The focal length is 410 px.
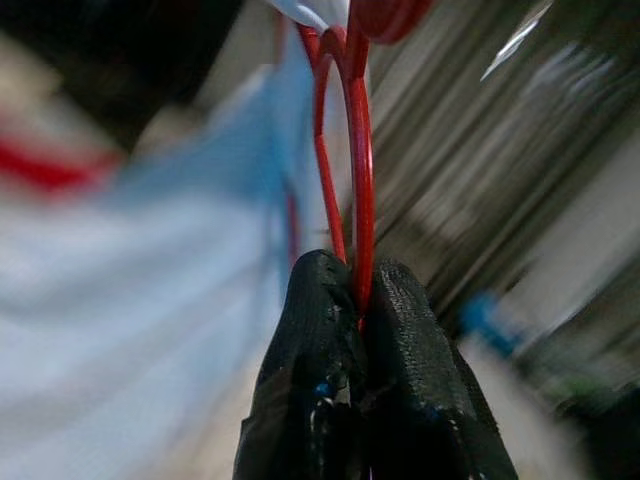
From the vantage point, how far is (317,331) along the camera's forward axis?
0.07 metres

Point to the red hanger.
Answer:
(362, 152)

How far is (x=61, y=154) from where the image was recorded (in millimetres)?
915

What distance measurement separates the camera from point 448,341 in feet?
0.23

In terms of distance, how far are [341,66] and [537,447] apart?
107.4cm

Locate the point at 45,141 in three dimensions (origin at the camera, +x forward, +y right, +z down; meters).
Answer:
(0.918, -0.632, -0.223)

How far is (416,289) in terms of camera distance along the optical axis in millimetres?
80

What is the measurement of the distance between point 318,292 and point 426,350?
0.069ft

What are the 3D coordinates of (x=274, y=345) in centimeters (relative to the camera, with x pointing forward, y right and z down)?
(6.7, -0.8, 1.8)

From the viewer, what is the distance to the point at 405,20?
0.06 m

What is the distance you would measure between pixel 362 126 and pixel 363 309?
3.4cm

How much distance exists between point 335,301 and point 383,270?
0.01m

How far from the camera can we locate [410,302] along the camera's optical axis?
0.243ft

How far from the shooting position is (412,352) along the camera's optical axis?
6.3cm

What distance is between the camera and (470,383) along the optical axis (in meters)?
0.06
